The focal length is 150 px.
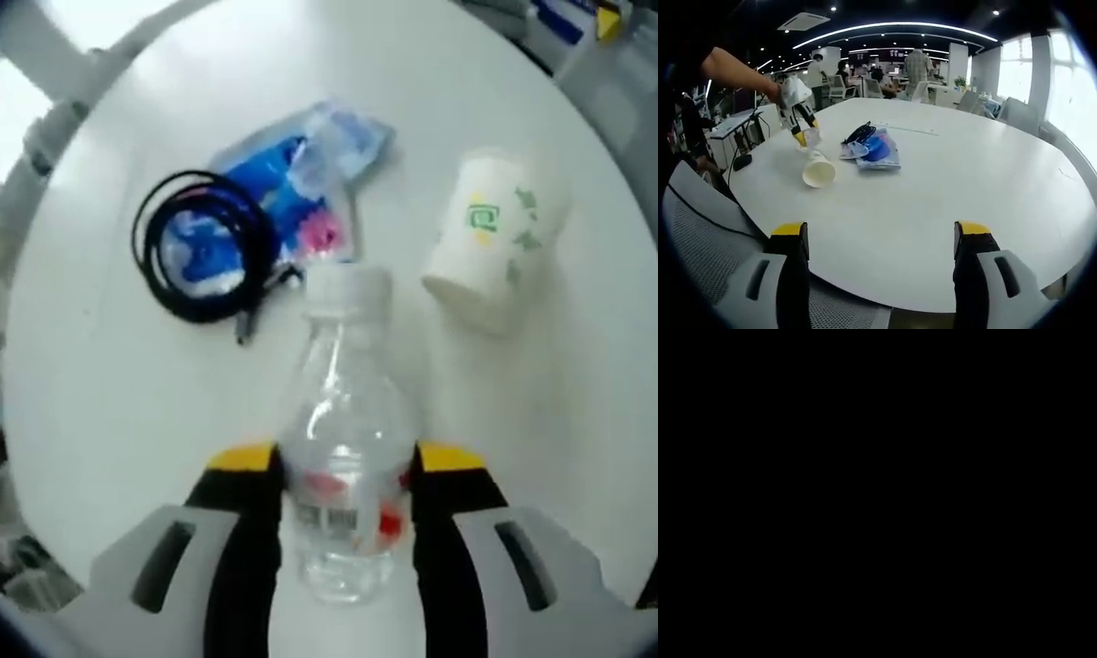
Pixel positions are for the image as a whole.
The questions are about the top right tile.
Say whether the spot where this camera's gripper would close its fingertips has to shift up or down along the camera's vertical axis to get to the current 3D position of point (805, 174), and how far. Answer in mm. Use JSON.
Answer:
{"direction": "up", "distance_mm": 27}

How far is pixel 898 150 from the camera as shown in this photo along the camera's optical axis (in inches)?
17.57

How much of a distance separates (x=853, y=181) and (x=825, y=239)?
15.1 centimetres

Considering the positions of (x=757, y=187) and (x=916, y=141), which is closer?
(x=757, y=187)

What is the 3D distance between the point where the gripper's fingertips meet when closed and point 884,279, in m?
0.12

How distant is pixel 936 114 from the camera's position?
0.80m

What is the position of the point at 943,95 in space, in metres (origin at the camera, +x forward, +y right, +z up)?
(2.625, 1.339, 1.412)

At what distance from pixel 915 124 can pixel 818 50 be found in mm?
6074

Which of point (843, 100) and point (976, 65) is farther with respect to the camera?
point (976, 65)

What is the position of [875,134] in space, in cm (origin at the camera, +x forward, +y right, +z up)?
(47.1, -1.5, 8.9)

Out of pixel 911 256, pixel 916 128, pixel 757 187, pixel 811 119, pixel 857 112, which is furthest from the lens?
pixel 857 112

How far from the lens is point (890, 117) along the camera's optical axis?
0.71m

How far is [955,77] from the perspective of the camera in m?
4.05

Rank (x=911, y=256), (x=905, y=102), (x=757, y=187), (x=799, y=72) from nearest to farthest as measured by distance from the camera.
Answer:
1. (x=911, y=256)
2. (x=757, y=187)
3. (x=905, y=102)
4. (x=799, y=72)

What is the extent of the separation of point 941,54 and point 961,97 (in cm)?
318.9

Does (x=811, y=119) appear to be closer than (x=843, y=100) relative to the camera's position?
Yes

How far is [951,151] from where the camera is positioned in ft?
1.46

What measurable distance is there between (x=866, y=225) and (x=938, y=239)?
129 millimetres

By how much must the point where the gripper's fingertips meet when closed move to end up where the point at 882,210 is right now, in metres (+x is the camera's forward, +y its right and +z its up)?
(0.137, -0.007, -0.038)

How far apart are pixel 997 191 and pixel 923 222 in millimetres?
238

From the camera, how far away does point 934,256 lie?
0.18 metres

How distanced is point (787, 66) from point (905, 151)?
6810 mm

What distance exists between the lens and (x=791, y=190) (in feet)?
0.98

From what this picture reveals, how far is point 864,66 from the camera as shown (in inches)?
118.87

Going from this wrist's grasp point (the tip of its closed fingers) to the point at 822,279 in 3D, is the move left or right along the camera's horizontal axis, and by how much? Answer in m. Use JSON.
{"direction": "left", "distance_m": 0.097}

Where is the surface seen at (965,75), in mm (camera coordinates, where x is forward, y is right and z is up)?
(3899, 3103, 3155)

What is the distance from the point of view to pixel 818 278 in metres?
0.15
